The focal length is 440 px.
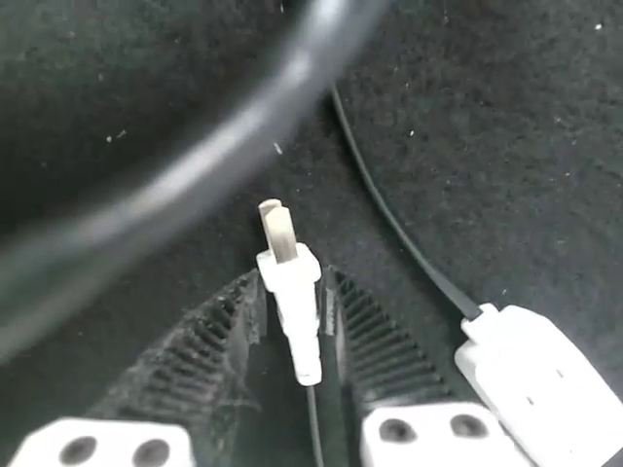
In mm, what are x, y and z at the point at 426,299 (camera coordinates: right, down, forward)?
(38, 23, 139)

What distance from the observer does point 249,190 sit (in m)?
0.127

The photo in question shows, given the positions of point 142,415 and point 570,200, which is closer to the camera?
point 142,415

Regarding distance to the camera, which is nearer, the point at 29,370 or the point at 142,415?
the point at 142,415

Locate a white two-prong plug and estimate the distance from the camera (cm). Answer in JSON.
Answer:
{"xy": [288, 276], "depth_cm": 11.6}

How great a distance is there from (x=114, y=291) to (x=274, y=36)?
0.084 m

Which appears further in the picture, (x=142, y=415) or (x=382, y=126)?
(x=382, y=126)

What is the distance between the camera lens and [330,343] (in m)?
0.134

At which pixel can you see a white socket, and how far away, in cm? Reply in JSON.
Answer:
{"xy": [540, 378], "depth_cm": 12.9}

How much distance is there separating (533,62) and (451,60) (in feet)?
0.087

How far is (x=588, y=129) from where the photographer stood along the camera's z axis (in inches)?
5.53

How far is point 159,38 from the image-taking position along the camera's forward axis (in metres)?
0.119

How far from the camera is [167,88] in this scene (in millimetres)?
121

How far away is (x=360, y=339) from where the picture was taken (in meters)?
0.098

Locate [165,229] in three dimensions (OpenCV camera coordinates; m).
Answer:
(-0.039, 0.001, 0.125)

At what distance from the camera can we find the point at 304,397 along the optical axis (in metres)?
0.136

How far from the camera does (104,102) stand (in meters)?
0.119

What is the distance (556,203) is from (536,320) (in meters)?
0.038

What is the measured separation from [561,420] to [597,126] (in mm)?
91

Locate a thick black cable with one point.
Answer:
(194,166)
